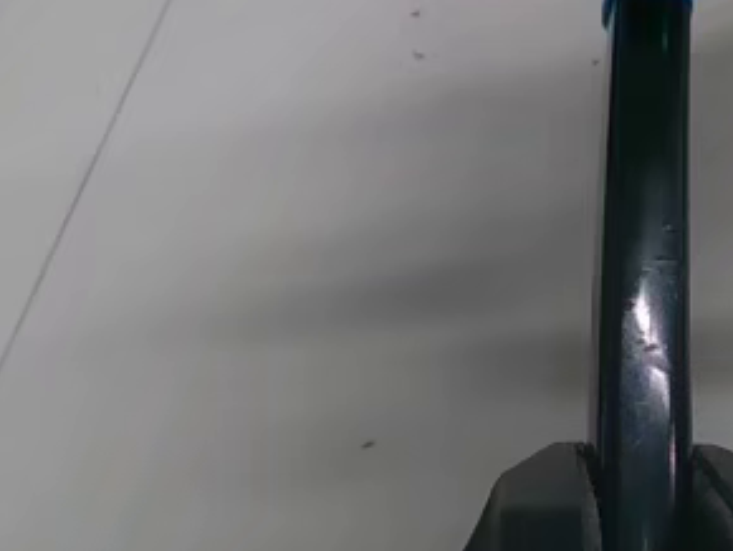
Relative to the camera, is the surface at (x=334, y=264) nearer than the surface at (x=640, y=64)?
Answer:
no
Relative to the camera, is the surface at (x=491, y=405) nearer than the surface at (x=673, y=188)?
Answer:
no
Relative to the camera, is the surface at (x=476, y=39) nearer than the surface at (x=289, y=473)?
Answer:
no
